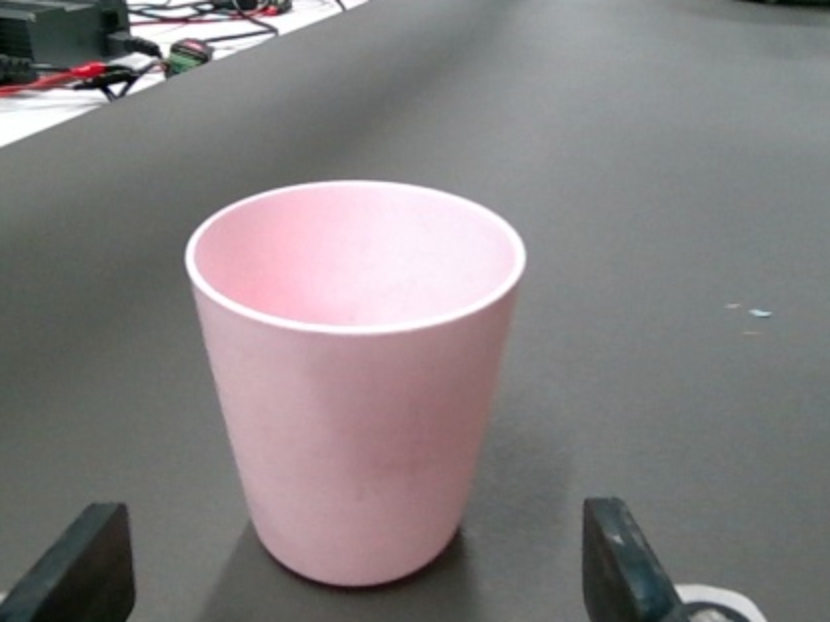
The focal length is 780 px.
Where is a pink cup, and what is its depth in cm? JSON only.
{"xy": [357, 301], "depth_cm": 21.3}
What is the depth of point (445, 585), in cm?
19.1
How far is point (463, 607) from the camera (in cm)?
18.6
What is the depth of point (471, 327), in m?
0.149
